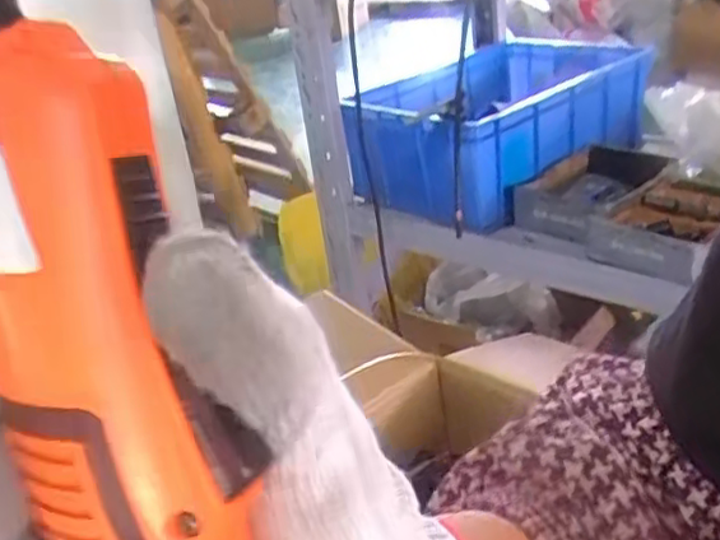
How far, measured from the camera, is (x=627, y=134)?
153.3cm

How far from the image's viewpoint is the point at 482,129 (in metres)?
1.256

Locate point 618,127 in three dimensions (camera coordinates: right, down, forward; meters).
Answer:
(0.504, -0.277, 1.515)

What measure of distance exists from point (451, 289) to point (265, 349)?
173.9 cm

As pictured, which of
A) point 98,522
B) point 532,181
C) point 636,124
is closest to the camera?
point 98,522

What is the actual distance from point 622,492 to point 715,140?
1.320 metres

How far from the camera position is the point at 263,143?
2.820 meters

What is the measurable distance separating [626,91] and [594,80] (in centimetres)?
10.9

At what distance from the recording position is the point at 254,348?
0.447 feet

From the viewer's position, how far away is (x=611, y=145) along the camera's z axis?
1.508 m

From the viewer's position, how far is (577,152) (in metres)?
1.440

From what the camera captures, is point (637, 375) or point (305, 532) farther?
point (637, 375)

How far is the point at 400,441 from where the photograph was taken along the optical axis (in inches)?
32.06

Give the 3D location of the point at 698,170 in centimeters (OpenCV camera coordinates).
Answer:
(60.7, -17.9, 139.2)

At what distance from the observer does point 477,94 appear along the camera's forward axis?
165.2cm

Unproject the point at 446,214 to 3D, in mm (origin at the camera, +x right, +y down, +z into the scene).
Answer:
(168, -107, 1507)

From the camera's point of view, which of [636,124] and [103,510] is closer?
[103,510]

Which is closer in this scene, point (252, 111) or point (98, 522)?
point (98, 522)

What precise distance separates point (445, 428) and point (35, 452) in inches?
28.34

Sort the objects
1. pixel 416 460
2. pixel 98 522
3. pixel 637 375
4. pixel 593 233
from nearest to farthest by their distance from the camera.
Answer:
pixel 98 522, pixel 637 375, pixel 416 460, pixel 593 233

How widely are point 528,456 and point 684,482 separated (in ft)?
0.201

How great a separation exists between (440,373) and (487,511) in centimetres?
56.9

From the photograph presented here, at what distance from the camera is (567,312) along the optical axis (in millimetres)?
1660
